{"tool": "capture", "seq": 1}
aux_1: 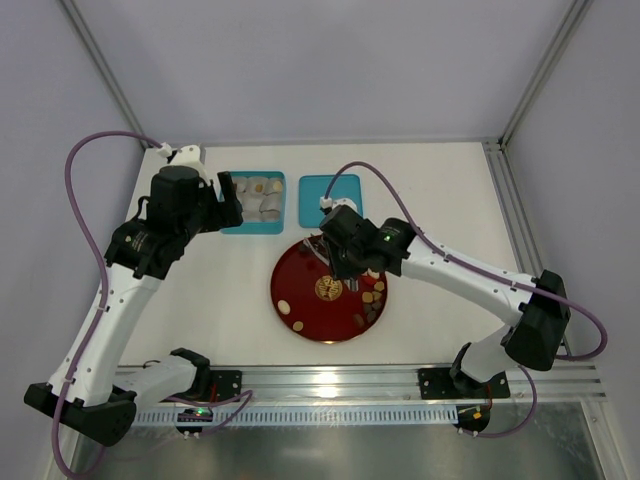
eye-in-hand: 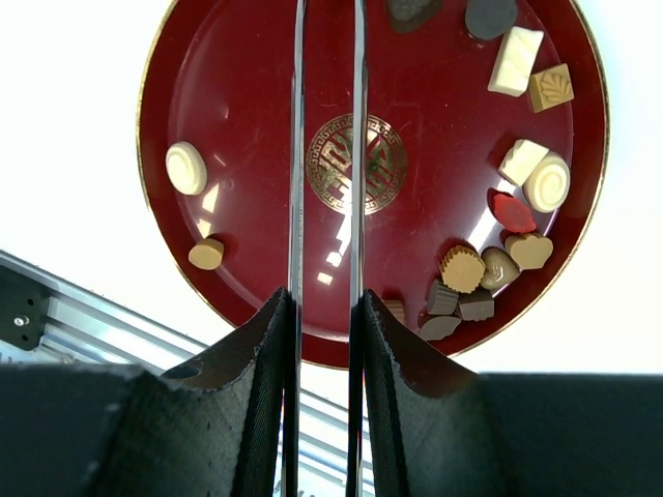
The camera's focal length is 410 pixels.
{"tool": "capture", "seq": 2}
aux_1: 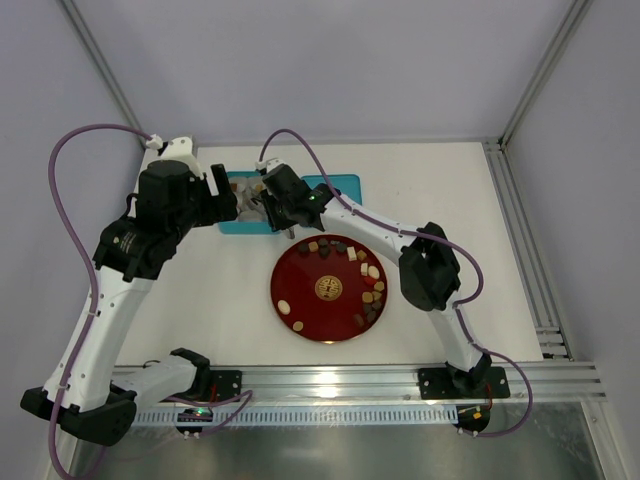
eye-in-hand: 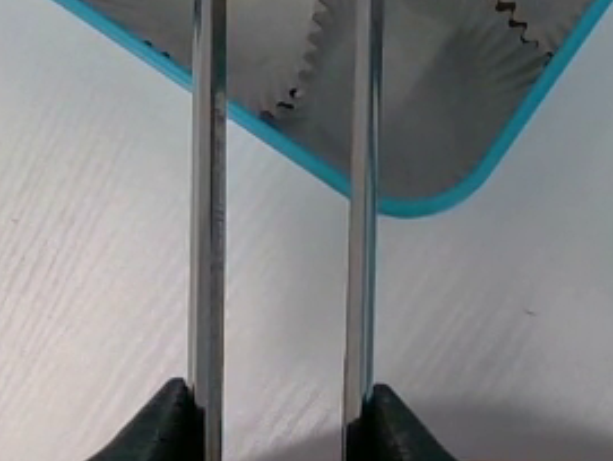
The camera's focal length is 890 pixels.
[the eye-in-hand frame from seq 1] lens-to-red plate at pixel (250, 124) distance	11 inches
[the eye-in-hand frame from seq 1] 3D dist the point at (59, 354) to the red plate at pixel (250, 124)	11 inches
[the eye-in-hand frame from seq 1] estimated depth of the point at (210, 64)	11 inches
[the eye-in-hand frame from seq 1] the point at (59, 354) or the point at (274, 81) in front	the point at (274, 81)
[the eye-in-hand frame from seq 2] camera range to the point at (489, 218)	10 inches
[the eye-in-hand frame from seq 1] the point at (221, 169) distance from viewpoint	12 inches
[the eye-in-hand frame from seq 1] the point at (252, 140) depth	11 inches
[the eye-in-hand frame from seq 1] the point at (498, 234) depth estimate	11 inches
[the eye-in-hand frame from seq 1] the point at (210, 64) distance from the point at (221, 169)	3 inches
